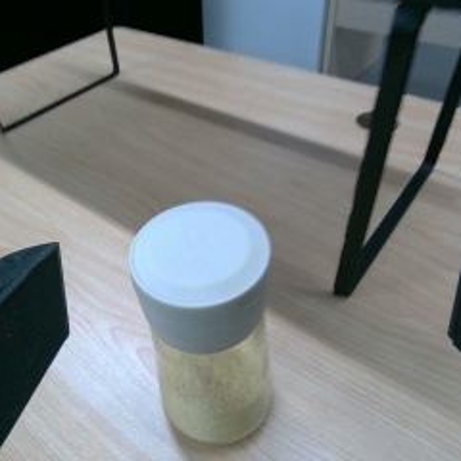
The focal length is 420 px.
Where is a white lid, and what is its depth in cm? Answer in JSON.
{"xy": [198, 248], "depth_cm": 20.0}
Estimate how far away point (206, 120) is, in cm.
55.0
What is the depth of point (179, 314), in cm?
18.3
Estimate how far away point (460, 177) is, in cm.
43.2
